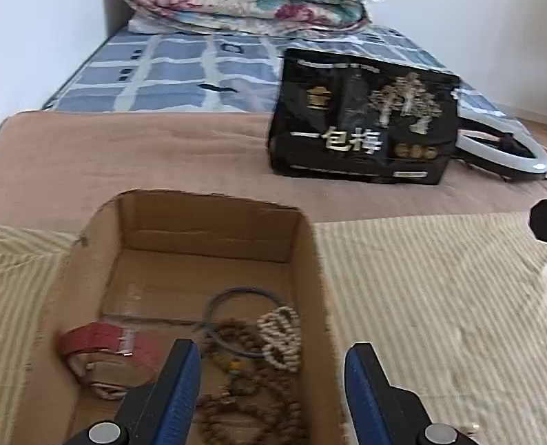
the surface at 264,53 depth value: 0.98 m
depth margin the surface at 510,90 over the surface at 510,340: 1.51 m
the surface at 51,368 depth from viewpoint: 0.22 m
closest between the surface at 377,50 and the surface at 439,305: The surface at 439,305
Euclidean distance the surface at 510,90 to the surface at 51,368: 2.24 m
